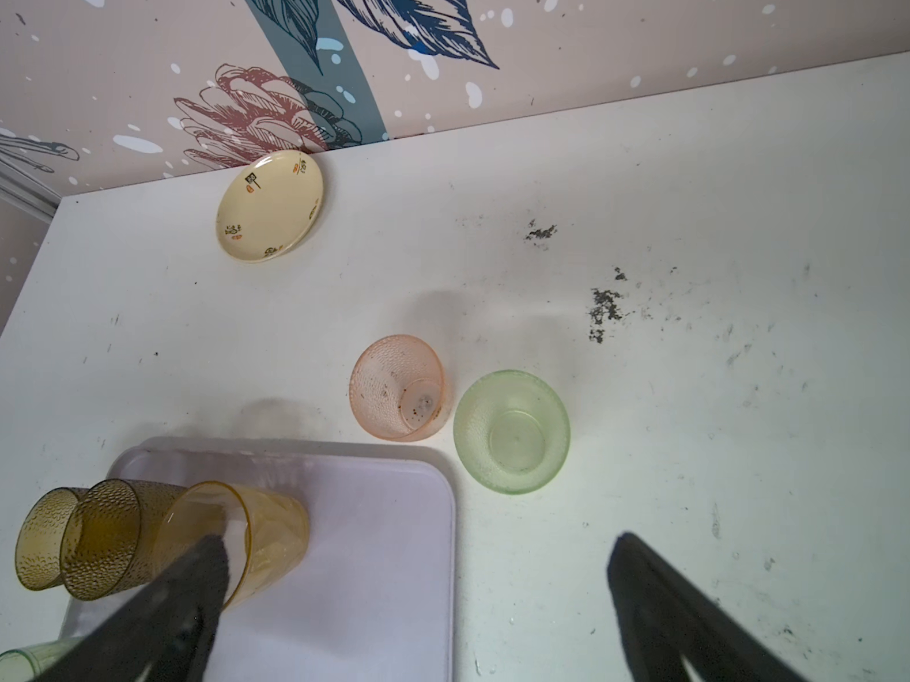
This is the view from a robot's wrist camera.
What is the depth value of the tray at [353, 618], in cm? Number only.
31.0

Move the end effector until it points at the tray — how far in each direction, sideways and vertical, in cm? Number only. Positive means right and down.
[-5.3, +24.1]

